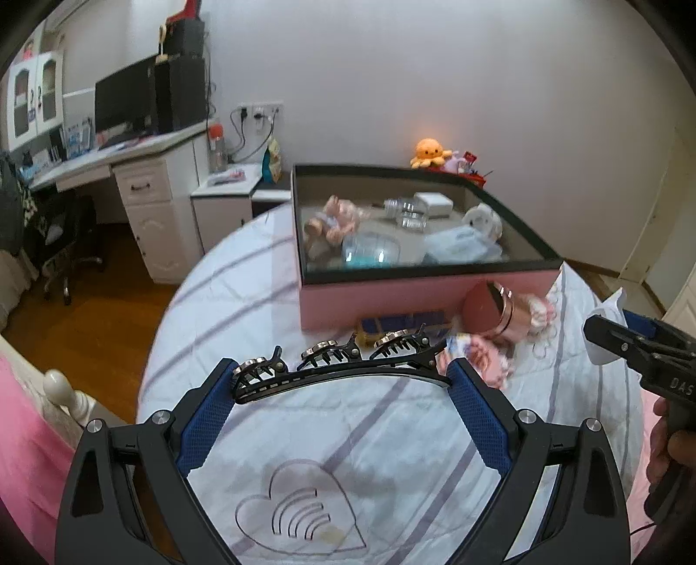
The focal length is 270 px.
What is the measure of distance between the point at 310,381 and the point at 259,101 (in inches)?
57.19

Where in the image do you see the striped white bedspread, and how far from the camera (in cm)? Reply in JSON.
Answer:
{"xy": [348, 456], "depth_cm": 13.4}

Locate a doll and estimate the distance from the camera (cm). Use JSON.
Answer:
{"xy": [333, 220], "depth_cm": 26.2}

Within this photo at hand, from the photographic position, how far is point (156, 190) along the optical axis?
2.797 ft

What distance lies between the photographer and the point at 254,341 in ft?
0.623

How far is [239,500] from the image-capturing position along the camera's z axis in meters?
0.105

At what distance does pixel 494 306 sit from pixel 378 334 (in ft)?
0.315

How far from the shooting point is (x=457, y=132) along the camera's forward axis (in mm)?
1185

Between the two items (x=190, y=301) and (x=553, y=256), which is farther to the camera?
(x=553, y=256)

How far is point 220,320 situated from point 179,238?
3.490 ft

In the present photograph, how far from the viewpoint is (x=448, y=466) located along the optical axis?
0.129m

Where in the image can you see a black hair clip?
[335, 363]

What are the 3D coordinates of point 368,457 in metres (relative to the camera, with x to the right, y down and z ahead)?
(0.016, 0.101, 0.134)

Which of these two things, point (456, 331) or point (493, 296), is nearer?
point (493, 296)

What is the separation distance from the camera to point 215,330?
193mm

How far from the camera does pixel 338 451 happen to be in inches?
5.35

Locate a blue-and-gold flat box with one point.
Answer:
(400, 324)

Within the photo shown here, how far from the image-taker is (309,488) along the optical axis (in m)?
0.116

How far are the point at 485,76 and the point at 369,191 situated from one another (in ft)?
4.391

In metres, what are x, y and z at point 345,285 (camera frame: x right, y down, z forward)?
(0.002, 0.000, 0.180)

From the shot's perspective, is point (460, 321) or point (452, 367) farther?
point (460, 321)

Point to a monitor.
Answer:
(126,104)

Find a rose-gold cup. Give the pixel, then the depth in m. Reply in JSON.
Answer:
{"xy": [492, 309], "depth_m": 0.189}
